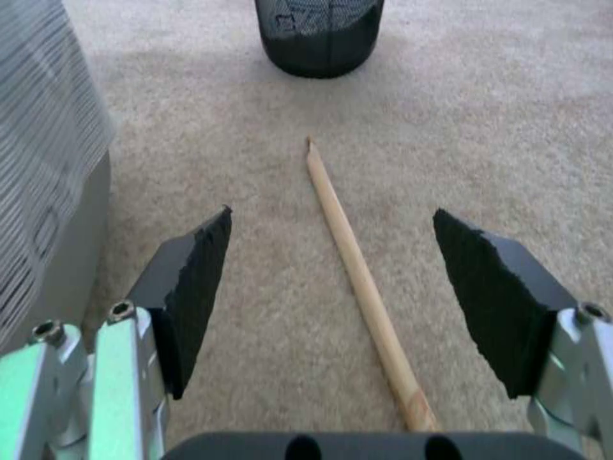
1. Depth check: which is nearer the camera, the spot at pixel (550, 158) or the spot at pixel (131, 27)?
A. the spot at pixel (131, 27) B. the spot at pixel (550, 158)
B
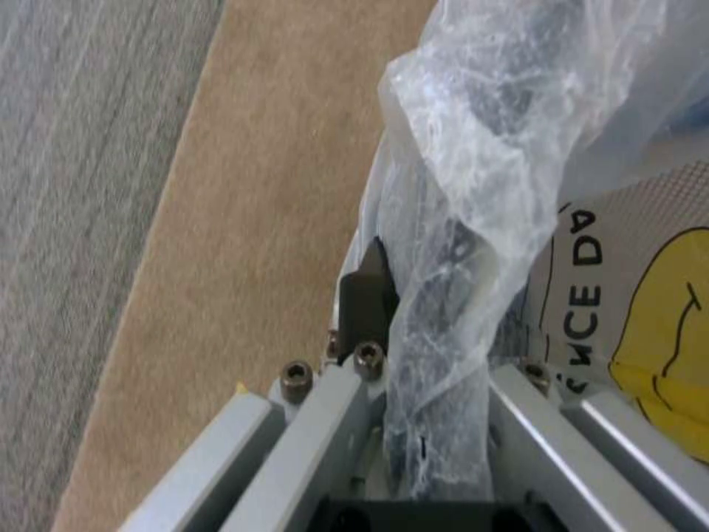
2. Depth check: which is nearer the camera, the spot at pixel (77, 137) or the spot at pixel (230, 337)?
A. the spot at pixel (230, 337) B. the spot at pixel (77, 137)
A
